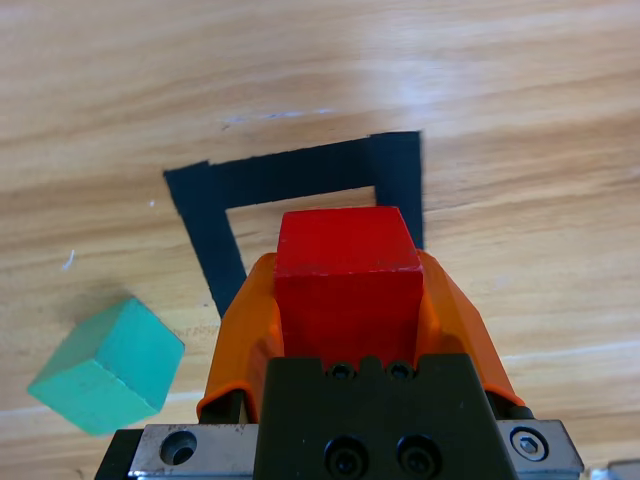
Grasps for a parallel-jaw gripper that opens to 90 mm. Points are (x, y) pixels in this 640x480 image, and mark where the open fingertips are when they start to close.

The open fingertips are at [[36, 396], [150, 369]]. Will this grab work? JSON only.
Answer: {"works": false, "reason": "finger_hits_object"}

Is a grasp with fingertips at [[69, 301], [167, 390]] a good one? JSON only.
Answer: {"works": true}

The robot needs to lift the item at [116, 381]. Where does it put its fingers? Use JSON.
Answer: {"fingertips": [[63, 303], [170, 390]]}

